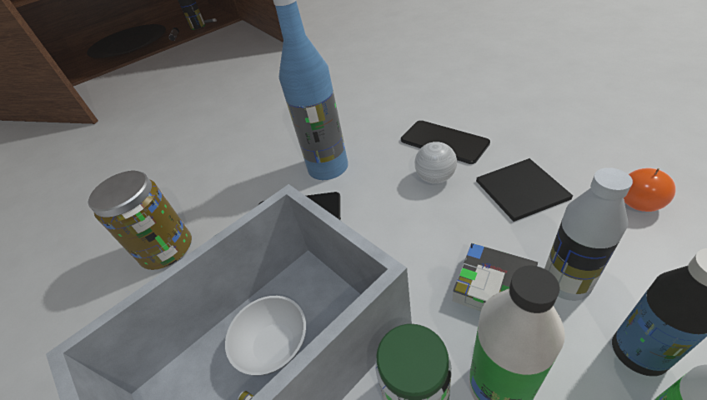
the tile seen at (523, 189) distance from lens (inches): 22.5
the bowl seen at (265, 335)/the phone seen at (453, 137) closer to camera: bowl
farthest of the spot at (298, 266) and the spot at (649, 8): spot at (649, 8)
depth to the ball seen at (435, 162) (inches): 22.6
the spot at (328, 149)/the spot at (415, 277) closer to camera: spot at (415, 277)
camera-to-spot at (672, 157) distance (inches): 23.0
